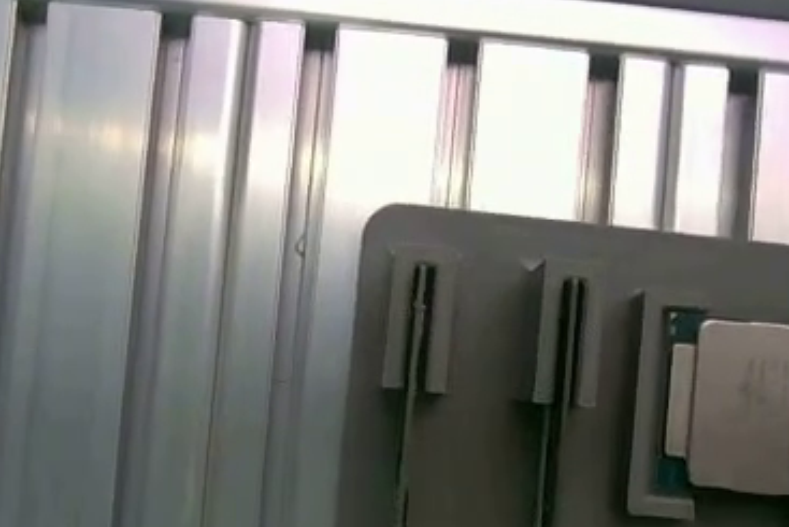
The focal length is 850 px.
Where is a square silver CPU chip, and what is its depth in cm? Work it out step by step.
Location: (764, 390)
Endpoints: (758, 494), (771, 325)
Span in pixels = sqrt((771 - 758)**2 + (494 - 325)**2) = 169 px
Actual span ~ 4.3 cm
Distance from the camera = focal length * actual span / span in pixels = 850 * 4.3 / 169 = 21.6 cm
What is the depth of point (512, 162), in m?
0.233
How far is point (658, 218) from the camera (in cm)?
23.5
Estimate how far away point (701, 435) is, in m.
0.212
